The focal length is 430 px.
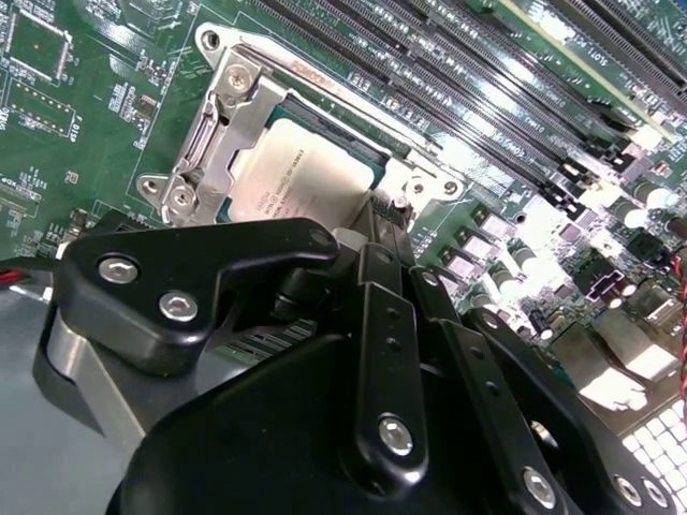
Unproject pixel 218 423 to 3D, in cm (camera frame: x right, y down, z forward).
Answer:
(-1.8, 2.4, 6.1)

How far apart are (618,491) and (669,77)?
0.13m

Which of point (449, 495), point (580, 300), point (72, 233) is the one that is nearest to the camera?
point (449, 495)

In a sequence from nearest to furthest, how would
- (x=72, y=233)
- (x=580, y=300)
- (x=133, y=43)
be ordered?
(x=133, y=43), (x=72, y=233), (x=580, y=300)

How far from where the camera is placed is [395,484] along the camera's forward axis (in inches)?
2.37

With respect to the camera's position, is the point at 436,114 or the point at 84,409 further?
the point at 436,114

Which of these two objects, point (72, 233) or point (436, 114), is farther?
point (72, 233)

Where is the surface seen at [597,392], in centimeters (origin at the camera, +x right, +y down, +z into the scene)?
(10.5, 5.7, 17.3)

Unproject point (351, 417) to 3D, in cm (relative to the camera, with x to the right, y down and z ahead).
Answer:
(0.1, 2.5, 6.6)

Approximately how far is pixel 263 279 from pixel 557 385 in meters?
0.08

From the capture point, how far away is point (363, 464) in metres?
0.06

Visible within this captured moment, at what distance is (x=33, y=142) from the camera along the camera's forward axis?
145mm

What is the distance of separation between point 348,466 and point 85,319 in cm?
4.9

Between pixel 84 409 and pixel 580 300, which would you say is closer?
pixel 84 409

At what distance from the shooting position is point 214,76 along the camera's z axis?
13.2 cm

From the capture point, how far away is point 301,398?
0.235 feet

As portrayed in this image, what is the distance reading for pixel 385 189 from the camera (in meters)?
0.15

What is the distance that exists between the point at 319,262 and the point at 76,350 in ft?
0.18

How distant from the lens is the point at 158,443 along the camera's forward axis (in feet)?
0.18

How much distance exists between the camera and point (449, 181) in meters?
0.16

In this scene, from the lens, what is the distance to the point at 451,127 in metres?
0.14

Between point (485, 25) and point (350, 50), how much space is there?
42 millimetres
